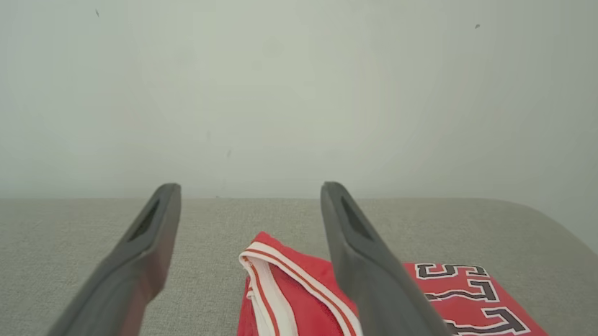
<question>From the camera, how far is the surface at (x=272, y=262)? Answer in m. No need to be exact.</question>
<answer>0.28</answer>
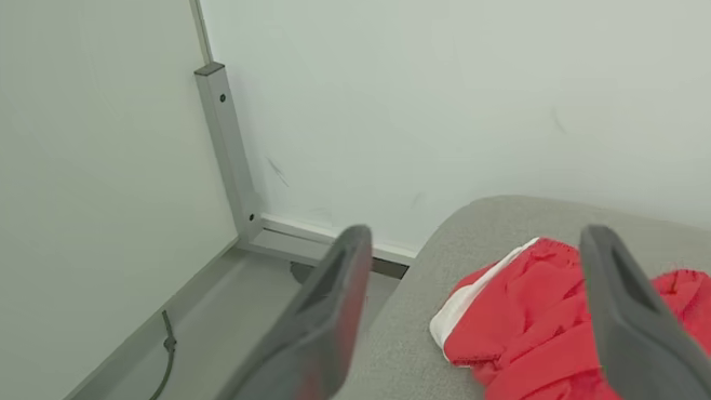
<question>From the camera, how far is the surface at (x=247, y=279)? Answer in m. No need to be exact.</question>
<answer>0.96</answer>
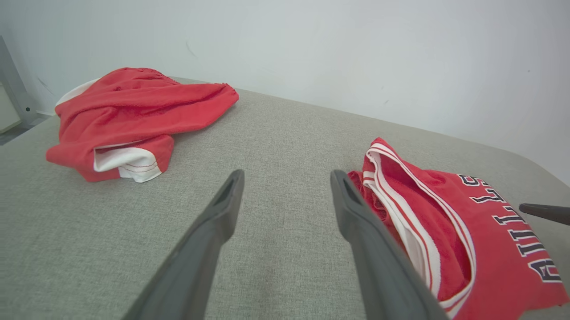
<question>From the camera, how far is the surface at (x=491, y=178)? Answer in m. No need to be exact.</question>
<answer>0.36</answer>
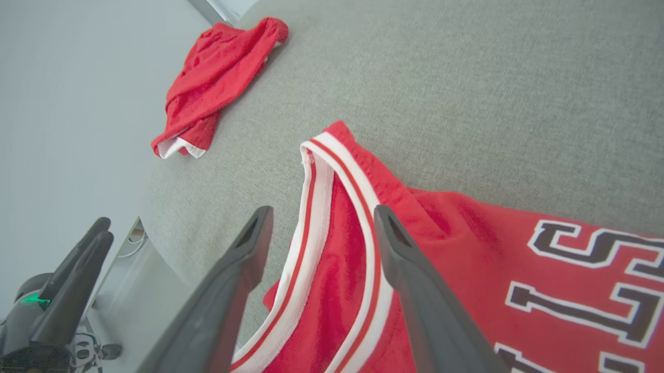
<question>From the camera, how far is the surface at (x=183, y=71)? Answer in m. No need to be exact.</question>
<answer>0.36</answer>
